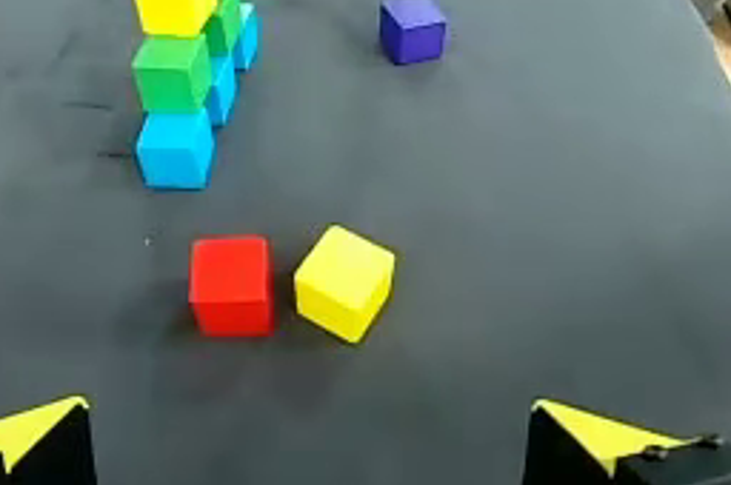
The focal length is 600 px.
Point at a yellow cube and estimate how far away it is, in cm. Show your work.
Position in the image: (341, 283)
Endpoints: (320, 327), (364, 241)
Apparent size = sqrt((364 - 320)**2 + (327 - 241)**2) = 97 px
True size ~ 4.0 cm
Distance = focal length * true size / apparent size = 600 * 4.0 / 97 = 24.7 cm
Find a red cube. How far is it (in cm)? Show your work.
Position in the image: (232, 278)
Endpoints: (231, 238), (231, 335)
Apparent size = 335 - 238 = 97 px
True size ~ 4.1 cm
Distance = focal length * true size / apparent size = 600 * 4.1 / 97 = 25.4 cm
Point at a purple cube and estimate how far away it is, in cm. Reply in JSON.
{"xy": [409, 18], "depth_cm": 34.4}
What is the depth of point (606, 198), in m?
0.29
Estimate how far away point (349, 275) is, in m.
0.24
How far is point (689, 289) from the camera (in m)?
0.25
